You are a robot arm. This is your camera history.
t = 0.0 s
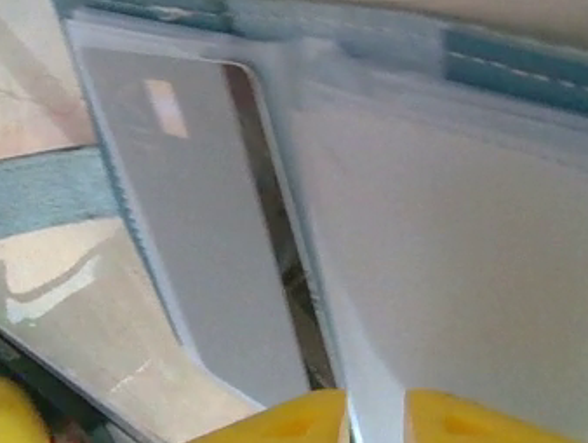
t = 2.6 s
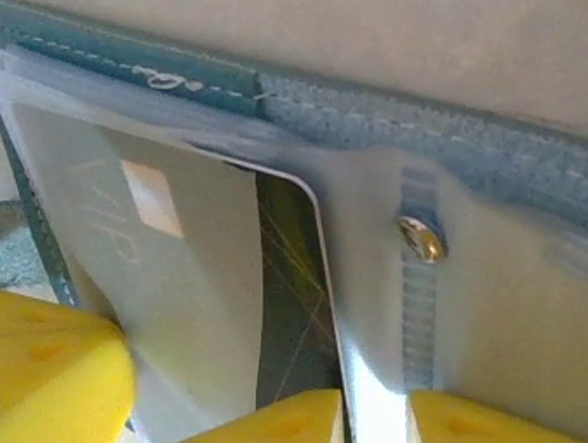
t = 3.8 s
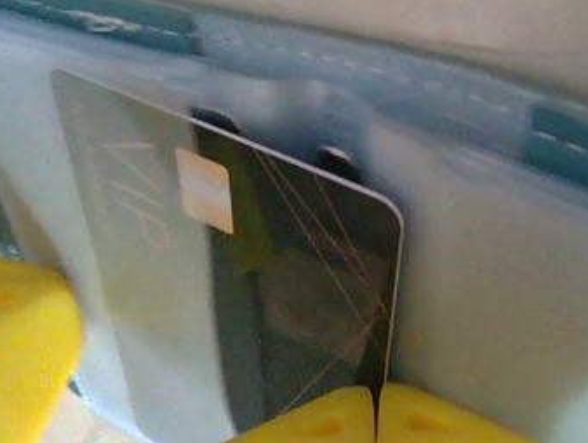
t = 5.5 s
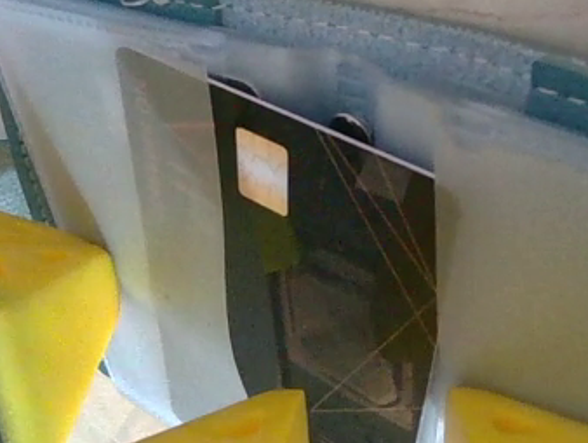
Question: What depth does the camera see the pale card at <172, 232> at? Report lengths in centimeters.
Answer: 11.1 cm

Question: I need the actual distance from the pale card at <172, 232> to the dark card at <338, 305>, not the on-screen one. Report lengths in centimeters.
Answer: 3.2 cm

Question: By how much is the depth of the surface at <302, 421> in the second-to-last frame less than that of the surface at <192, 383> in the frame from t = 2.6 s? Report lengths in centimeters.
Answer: 3.6 cm

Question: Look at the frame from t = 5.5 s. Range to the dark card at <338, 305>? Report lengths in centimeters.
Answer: 9.5 cm

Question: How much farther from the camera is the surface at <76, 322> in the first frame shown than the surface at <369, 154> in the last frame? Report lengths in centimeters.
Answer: 20.3 cm

